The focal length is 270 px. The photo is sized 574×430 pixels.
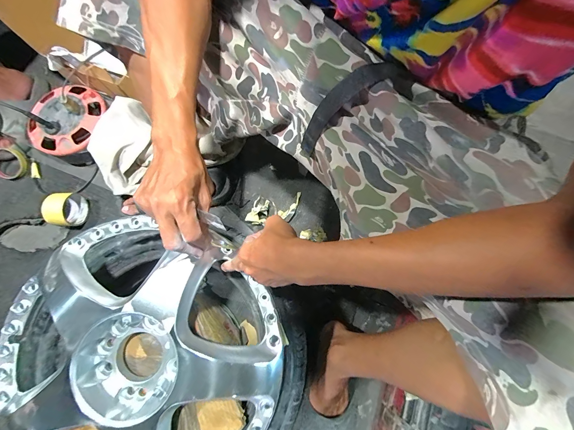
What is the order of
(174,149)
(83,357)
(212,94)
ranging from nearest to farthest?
(174,149) → (83,357) → (212,94)

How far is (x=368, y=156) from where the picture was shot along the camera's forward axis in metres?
0.303

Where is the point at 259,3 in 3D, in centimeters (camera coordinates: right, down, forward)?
(-3.3, -25.5, 32.1)

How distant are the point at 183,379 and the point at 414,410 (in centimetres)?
35.6

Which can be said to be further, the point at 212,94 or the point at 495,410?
the point at 212,94

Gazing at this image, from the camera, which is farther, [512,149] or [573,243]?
[512,149]

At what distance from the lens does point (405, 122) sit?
0.860ft

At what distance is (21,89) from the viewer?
2.515ft

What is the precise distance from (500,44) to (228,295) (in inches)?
24.77

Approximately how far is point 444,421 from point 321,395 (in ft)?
0.675

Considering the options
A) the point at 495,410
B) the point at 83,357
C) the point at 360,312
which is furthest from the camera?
the point at 360,312

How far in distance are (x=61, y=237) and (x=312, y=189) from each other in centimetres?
67.2

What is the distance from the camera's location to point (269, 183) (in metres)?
0.725

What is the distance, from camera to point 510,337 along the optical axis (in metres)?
0.211

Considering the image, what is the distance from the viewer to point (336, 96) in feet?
0.950

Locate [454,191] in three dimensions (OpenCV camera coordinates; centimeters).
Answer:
(16.3, -2.3, 26.0)

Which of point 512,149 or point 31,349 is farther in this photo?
point 31,349

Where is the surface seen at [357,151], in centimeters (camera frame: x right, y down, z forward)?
(8.1, -7.3, 30.8)

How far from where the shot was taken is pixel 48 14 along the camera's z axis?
0.654 m

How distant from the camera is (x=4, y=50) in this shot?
2.472ft

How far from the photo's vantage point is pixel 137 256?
1.733 ft

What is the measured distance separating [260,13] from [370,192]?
0.257 meters

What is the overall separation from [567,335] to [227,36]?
0.474 meters
